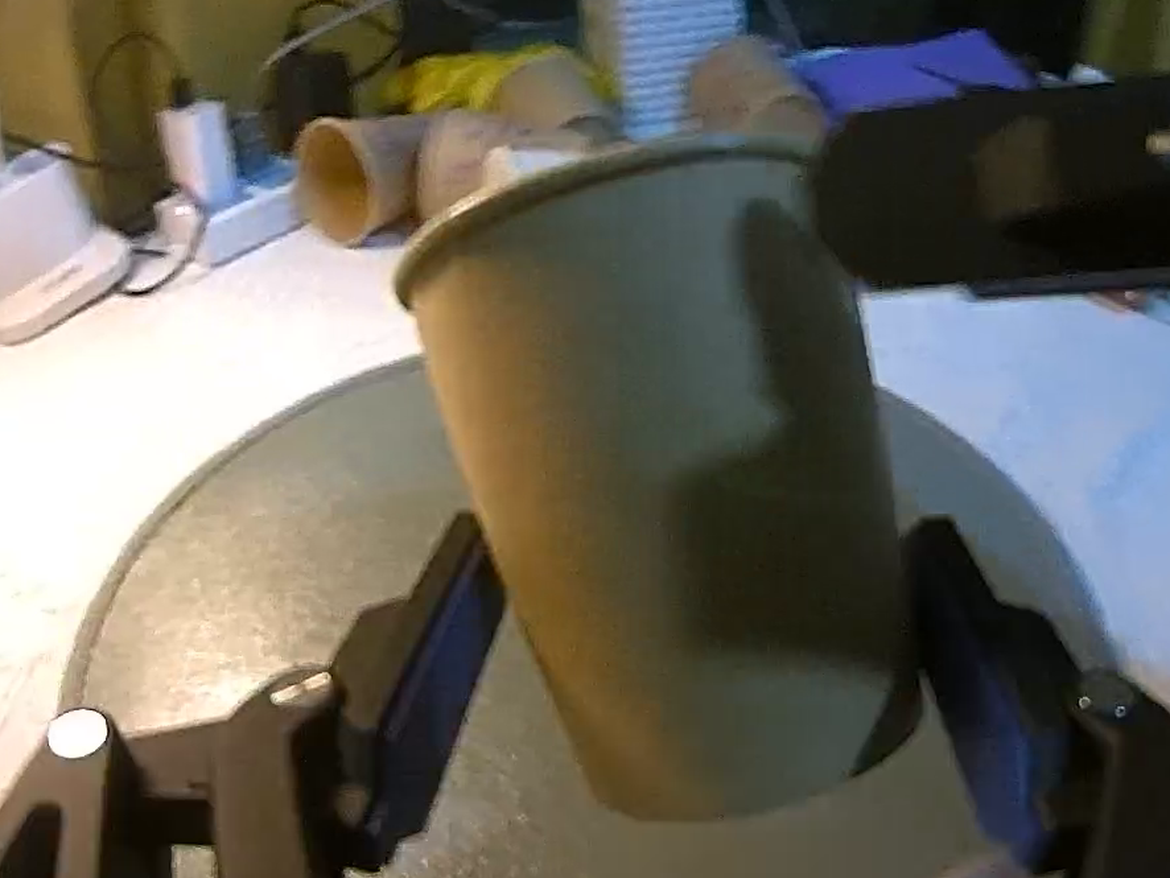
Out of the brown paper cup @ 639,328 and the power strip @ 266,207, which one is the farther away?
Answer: the power strip
